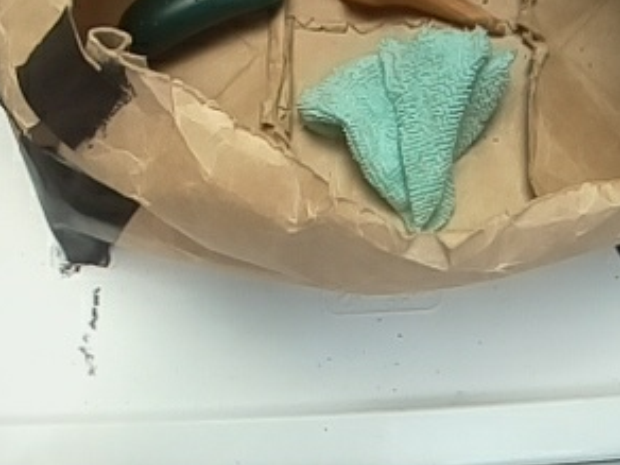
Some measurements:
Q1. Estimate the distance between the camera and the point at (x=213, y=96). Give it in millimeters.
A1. 299 millimetres

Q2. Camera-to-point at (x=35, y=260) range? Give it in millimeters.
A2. 290 millimetres

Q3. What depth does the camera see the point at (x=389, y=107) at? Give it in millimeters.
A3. 278 millimetres

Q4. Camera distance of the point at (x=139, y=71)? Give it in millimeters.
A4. 173 millimetres

